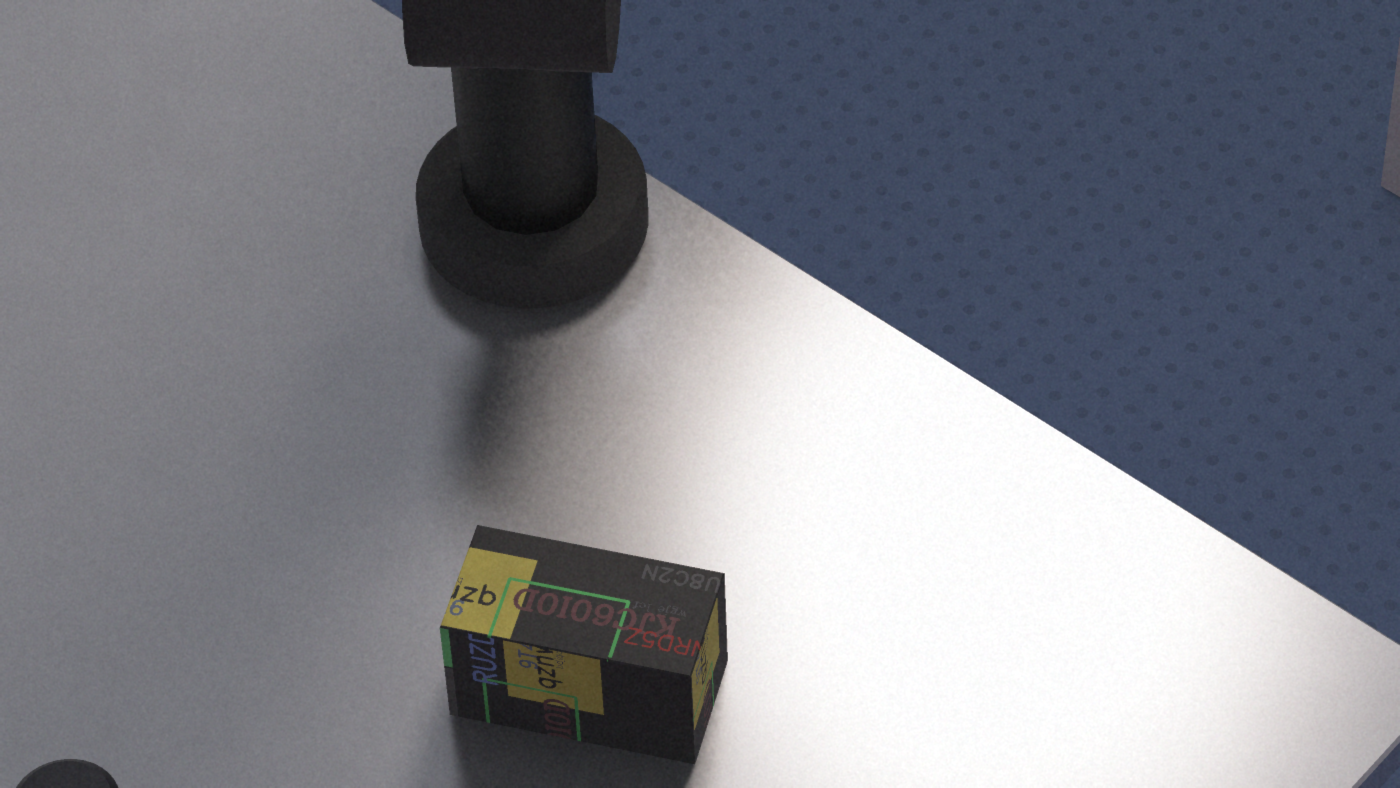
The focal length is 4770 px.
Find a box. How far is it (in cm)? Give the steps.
Location: (585, 643)
Endpoints: (444, 615), (724, 671)
Apparent size = √((724 - 444)² + (671 - 615)²) = 286 px
True size ≈ 15.0 cm
Depth = focal length · true size / apparent size = 4770 · 15.0 / 286 = 250.2 cm
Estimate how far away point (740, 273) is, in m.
2.625
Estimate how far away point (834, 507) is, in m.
2.521
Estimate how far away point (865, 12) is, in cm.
400.3
